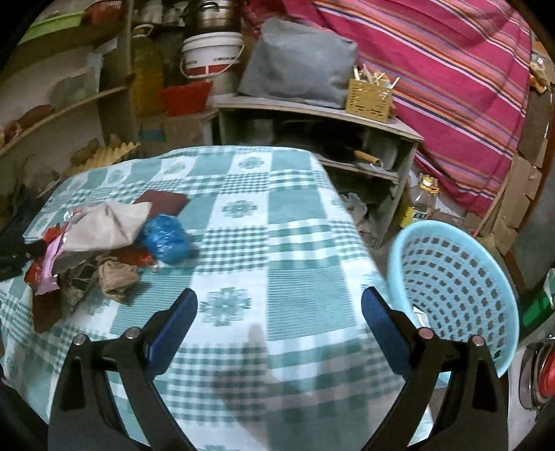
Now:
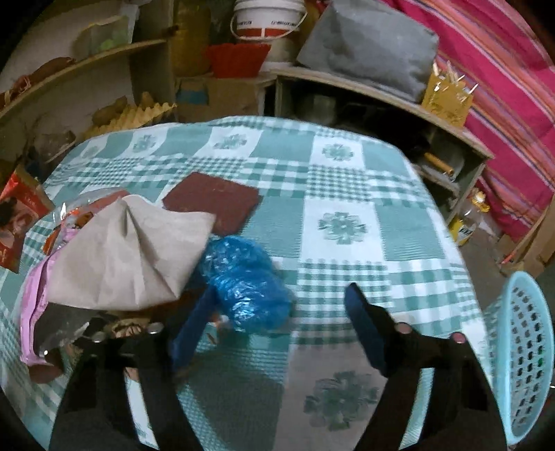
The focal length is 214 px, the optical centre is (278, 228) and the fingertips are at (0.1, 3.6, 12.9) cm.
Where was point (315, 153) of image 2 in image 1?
[233, 166]
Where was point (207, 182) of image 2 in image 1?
[156, 194]
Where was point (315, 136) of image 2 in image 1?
[235, 154]
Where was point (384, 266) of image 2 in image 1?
[265, 227]
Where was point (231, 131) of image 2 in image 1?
[175, 160]
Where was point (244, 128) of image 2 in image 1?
[184, 157]
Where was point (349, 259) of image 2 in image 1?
[239, 225]
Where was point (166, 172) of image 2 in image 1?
[131, 193]
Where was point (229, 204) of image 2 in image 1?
[168, 204]
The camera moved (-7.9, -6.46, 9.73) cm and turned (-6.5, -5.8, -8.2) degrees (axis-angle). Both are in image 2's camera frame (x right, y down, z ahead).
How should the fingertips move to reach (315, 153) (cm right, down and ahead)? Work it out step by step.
In image 1: (233, 166)
Lens distortion: too large to triangulate
Depth ≈ 28.8 cm
Right of the camera ≈ 5.2 cm
Down from the camera ≈ -10.6 cm
Offset = (right, down, depth) - fingertips = (5.2, -10.6, 28.8) - (0.1, 3.6, 12.9) = (5.1, -14.2, 15.9) cm
Between the fingers? no
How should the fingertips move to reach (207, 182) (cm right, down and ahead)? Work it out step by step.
In image 1: (156, 194)
Lens distortion: too large to triangulate
Depth ≈ 20.9 cm
Right of the camera ≈ -7.2 cm
Down from the camera ≈ -4.7 cm
Offset = (right, down, depth) - fingertips = (-7.2, -4.7, 20.9) - (0.1, 3.6, 12.9) = (-7.3, -8.3, 8.0) cm
Between the fingers? no
